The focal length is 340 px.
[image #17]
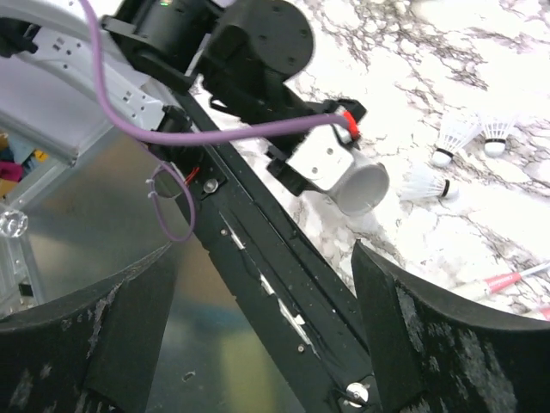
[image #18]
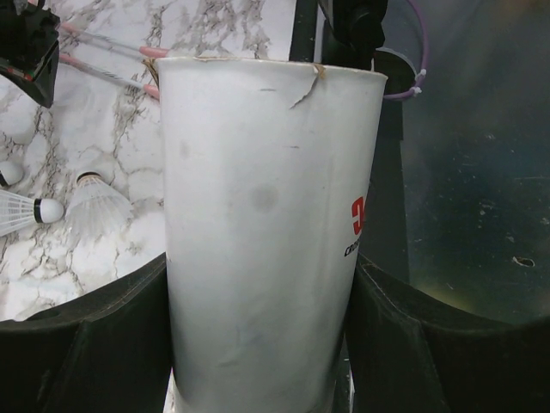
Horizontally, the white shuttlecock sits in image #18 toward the left.
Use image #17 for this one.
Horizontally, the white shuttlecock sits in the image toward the right.
